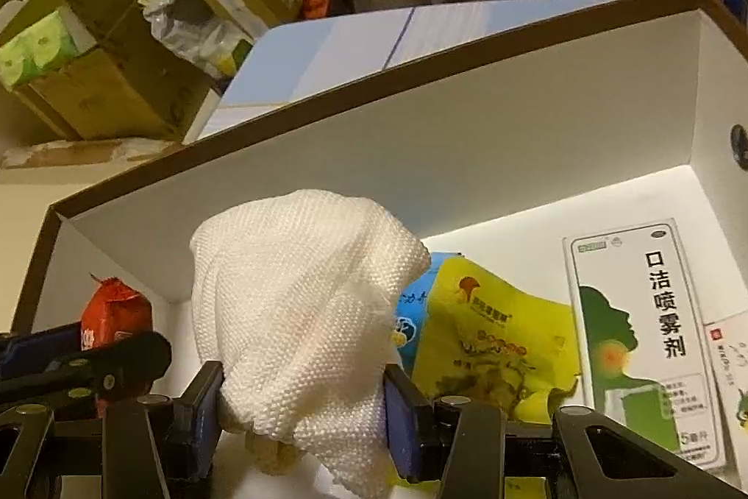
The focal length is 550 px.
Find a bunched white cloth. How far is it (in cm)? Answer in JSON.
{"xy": [304, 302], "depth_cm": 12.9}
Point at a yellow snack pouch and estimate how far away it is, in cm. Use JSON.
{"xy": [495, 347], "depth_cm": 24.3}
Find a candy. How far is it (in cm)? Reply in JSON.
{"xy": [112, 313], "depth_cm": 20.3}
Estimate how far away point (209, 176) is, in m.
0.263
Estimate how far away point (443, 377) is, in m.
0.237
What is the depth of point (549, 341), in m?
0.239
